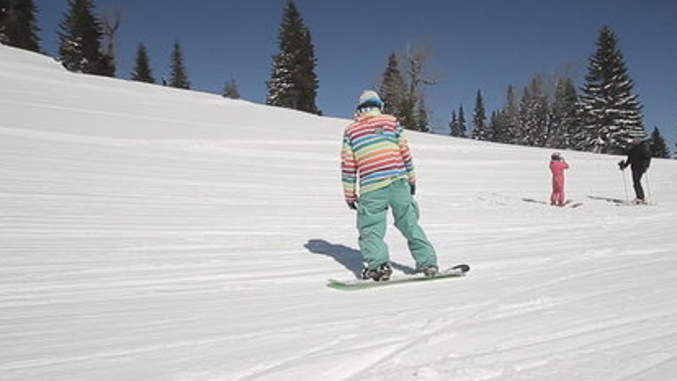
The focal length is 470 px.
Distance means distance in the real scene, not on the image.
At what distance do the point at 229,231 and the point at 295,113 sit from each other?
25550 mm

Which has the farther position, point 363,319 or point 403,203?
point 403,203

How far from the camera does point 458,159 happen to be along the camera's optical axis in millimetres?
20694

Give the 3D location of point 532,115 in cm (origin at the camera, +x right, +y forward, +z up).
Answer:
(3010, 7064, 1164)

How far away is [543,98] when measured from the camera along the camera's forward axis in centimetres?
6102

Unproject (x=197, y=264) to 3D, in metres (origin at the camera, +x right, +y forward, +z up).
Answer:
(-1.43, 4.87, -0.75)

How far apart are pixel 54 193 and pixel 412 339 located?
24.6 feet

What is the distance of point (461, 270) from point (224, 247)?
2.94 meters

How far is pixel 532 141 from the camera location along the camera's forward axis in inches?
2708

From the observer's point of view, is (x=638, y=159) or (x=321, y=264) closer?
(x=321, y=264)

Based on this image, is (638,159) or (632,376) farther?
(638,159)

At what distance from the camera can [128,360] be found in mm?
2399

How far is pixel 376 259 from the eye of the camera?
4226 mm

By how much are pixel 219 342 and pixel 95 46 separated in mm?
66196

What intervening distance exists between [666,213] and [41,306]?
10739 millimetres

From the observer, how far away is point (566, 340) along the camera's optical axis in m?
2.47

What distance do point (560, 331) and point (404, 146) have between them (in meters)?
2.35

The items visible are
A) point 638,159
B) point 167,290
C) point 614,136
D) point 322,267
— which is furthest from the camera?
point 614,136

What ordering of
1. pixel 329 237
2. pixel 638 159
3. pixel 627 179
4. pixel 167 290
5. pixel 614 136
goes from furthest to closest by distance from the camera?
pixel 614 136
pixel 627 179
pixel 638 159
pixel 329 237
pixel 167 290

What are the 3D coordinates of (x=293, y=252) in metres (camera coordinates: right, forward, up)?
(-0.53, 5.69, -0.75)

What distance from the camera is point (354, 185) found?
4.47 metres

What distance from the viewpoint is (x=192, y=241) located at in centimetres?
607

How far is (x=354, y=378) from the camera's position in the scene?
6.90 ft
